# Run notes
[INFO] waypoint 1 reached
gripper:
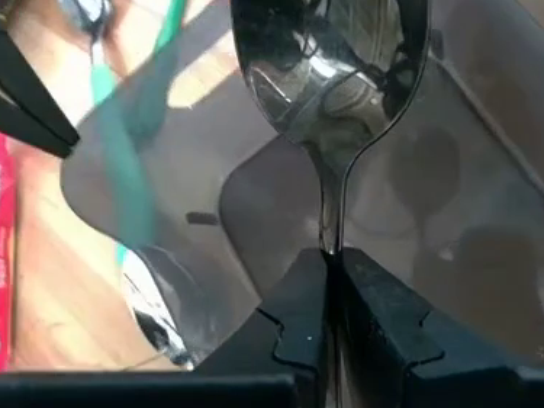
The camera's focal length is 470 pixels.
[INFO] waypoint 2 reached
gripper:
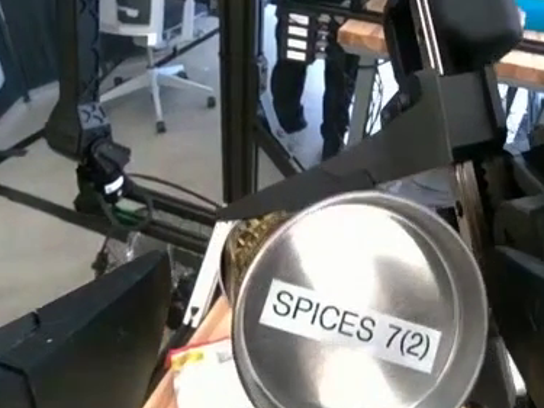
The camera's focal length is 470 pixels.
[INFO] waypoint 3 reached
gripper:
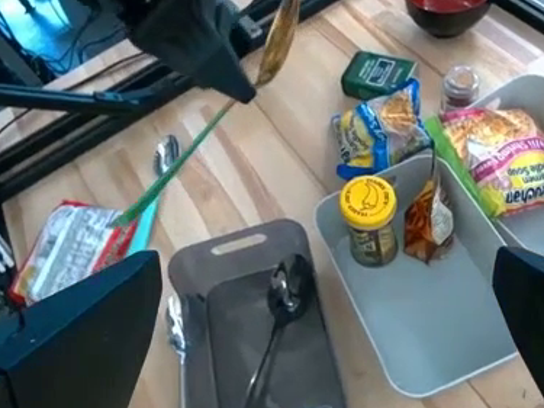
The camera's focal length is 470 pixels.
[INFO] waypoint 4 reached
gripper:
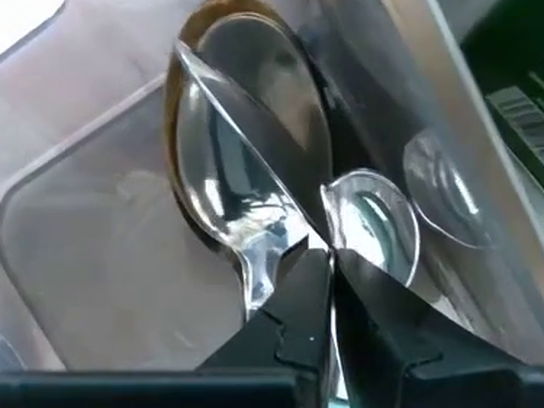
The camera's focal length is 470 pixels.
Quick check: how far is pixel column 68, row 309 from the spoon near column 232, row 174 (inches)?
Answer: 3.3 inches
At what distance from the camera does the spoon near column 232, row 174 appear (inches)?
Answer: 4.6 inches
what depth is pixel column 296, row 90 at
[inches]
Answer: 4.8 inches
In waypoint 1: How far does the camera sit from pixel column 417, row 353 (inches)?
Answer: 2.4 inches
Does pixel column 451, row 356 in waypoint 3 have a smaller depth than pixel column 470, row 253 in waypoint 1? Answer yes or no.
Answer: No
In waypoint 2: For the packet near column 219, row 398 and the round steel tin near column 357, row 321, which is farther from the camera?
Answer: The packet
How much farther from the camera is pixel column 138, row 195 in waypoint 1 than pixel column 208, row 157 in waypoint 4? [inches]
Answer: 5.1 inches
